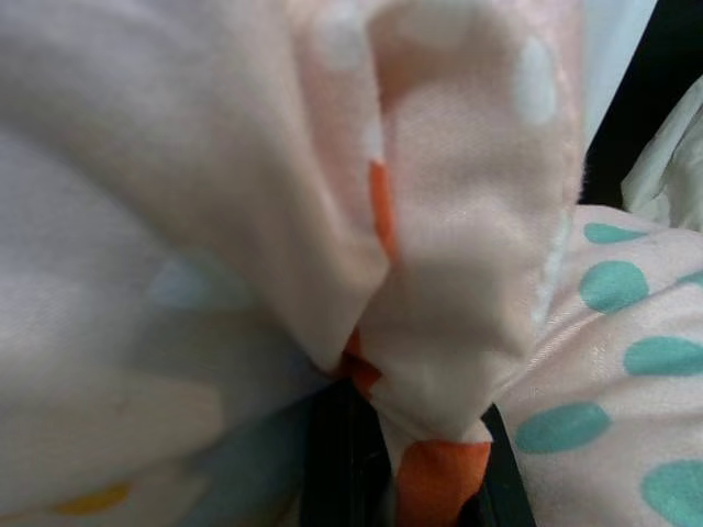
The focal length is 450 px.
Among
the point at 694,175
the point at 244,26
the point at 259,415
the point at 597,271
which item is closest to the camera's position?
the point at 244,26

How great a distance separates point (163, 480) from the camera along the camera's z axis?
0.07 m

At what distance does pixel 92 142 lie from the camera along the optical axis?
52mm

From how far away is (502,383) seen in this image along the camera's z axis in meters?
0.06

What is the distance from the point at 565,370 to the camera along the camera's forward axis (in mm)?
90

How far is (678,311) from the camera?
0.10m

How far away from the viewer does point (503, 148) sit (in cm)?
5.3

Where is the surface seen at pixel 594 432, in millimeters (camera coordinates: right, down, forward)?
(45, 32, 81)

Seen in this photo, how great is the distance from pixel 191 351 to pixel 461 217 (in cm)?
4.2

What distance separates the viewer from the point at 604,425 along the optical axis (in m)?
0.08

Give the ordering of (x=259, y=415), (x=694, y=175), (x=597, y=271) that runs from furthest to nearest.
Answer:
1. (x=694, y=175)
2. (x=597, y=271)
3. (x=259, y=415)

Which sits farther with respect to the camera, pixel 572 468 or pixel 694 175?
pixel 694 175

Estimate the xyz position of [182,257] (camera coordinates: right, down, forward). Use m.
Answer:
(-0.023, 0.000, 0.061)

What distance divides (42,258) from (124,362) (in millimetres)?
17

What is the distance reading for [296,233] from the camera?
57 millimetres

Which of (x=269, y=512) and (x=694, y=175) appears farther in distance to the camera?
(x=694, y=175)

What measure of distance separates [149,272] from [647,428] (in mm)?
87

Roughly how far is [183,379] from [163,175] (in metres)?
0.03

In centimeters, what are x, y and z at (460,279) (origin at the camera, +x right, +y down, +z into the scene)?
(1.4, 0.3, 5.5)

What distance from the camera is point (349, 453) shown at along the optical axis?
61 millimetres

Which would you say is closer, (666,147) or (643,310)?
(643,310)

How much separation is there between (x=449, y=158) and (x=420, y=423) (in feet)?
0.12

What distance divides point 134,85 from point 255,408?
0.05 meters
